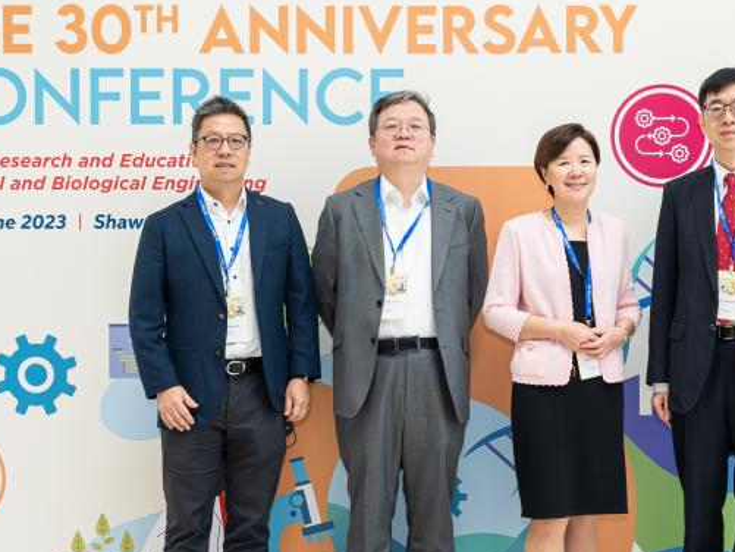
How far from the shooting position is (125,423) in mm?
3786

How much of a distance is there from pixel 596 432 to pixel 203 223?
1.42 m

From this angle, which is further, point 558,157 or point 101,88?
point 101,88

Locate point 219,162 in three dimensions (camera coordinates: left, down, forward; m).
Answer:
(0.47, -0.37, 3.33)

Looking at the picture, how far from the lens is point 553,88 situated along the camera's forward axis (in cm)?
360

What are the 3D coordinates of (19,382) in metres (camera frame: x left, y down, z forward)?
(1.23, 0.37, 3.81)

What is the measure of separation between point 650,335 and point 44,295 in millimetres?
2132

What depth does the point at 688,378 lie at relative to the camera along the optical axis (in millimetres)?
3160

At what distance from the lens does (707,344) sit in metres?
3.13

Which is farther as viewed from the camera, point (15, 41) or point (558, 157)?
point (15, 41)

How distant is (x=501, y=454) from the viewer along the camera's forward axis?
368 cm

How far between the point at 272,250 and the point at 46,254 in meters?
0.94

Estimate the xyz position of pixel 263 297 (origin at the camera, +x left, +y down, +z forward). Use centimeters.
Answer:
(33, 7, 334)

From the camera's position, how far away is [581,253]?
3.19 meters

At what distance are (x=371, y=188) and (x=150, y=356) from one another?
0.88m

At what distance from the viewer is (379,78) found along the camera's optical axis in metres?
3.67

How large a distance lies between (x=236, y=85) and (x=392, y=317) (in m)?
1.06

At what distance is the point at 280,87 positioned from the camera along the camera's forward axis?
3.70 metres

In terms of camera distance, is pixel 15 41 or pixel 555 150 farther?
pixel 15 41

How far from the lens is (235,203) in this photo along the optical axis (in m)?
3.43

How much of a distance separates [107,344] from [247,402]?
71 cm
